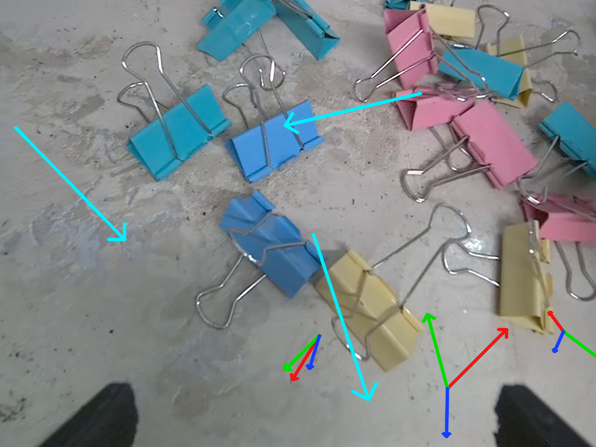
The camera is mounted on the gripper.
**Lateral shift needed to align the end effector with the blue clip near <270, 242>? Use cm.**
left: 2.3

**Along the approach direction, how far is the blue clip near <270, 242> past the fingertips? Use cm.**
9.1

